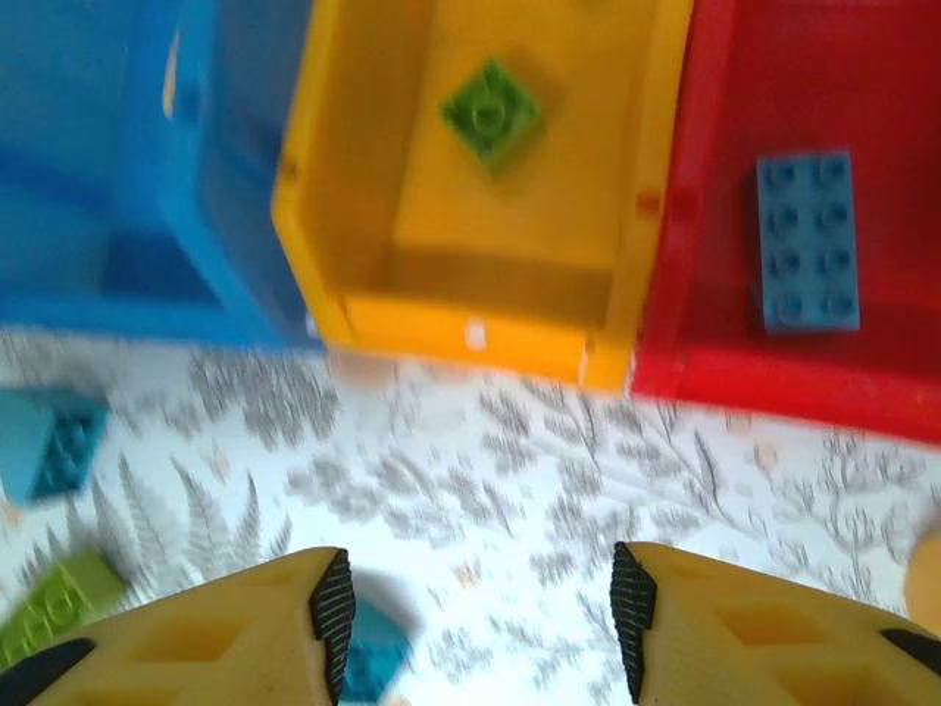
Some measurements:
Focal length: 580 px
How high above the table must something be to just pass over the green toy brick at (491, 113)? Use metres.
0.027
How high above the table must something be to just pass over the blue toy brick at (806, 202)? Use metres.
0.027
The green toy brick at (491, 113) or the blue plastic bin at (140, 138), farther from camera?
blue plastic bin
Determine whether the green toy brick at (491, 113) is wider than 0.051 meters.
No.
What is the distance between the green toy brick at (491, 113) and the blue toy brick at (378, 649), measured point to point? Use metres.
0.221
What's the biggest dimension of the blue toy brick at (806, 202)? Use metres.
0.063
